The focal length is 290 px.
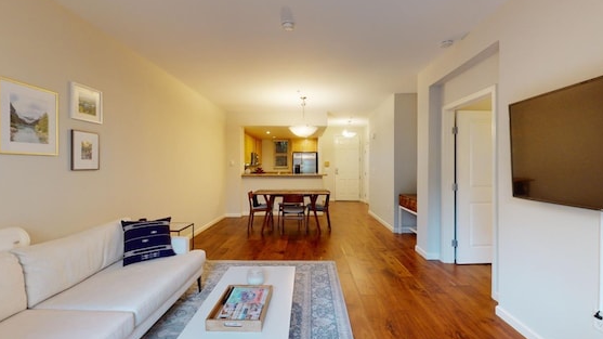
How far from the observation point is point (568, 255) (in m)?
1.74

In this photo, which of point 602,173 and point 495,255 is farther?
point 495,255

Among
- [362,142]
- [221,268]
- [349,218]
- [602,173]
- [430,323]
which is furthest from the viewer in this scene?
[362,142]

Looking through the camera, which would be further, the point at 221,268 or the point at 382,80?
the point at 382,80

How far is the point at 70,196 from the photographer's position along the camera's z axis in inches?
97.7

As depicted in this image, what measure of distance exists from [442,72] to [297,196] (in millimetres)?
2929

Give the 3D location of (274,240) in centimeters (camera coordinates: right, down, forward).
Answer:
(-44, 116, 469)

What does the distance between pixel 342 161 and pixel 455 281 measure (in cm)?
671

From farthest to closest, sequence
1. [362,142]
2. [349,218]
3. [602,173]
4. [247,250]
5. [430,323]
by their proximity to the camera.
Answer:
[362,142]
[349,218]
[247,250]
[430,323]
[602,173]

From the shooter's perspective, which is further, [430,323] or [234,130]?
[234,130]

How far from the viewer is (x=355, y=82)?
442 cm

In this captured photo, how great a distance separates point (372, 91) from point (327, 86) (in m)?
0.92

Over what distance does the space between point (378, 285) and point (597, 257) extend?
179 cm

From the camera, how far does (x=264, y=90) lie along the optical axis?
4835mm

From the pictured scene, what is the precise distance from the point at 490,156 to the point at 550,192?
1.92 m

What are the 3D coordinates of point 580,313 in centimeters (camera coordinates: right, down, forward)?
(164, 85, 167)

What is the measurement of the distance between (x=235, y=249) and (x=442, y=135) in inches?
128

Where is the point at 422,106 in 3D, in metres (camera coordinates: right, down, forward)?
(1.69, -0.87, 3.94)

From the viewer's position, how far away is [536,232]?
199 centimetres

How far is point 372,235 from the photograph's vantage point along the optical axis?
5.06m

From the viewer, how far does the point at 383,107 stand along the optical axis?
19.7ft

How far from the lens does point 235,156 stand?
6.94 meters

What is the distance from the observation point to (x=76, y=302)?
1.76m
